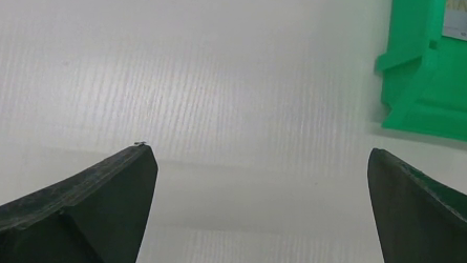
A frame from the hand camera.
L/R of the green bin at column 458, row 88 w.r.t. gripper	right
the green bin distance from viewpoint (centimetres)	37.0
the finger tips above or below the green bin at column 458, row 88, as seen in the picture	below
